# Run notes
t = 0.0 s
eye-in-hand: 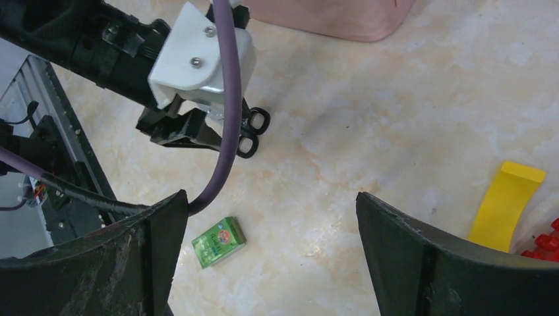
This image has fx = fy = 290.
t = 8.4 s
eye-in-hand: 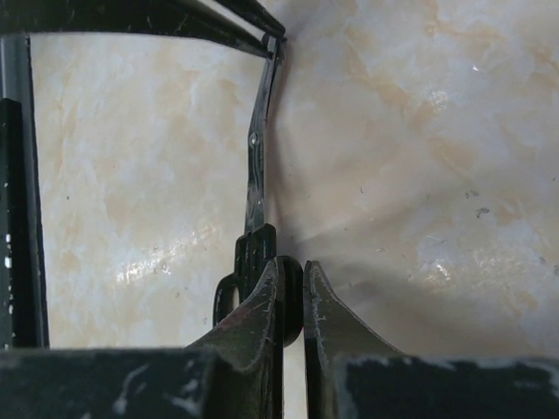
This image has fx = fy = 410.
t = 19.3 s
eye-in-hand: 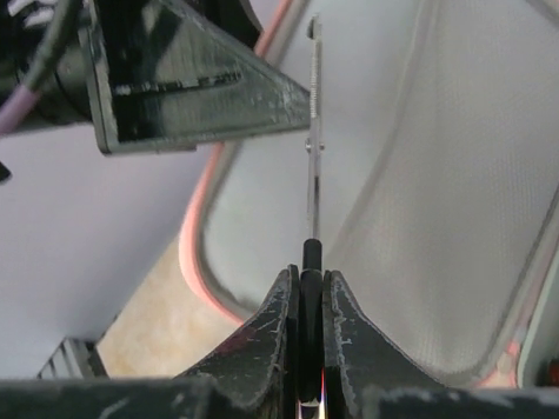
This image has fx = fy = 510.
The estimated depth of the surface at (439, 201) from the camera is 27.6 cm.
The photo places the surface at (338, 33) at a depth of 24.3 cm.
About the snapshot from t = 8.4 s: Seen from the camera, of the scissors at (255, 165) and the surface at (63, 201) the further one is the surface at (63, 201).
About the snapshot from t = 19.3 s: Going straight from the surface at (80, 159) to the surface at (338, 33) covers 50.6 cm.
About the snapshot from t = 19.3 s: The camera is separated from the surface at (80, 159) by 66.6 cm.
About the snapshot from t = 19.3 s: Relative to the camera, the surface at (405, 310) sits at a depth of 27.6 cm.
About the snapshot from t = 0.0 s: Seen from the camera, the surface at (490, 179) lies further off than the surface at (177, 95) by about 4.6 cm.
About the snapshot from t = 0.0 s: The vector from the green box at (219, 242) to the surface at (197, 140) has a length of 14.4 cm.
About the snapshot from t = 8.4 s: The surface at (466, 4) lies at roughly 14.6 cm from the camera.
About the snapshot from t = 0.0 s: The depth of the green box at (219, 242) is 31.5 cm.
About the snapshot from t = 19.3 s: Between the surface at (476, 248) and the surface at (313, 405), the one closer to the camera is the surface at (313, 405).
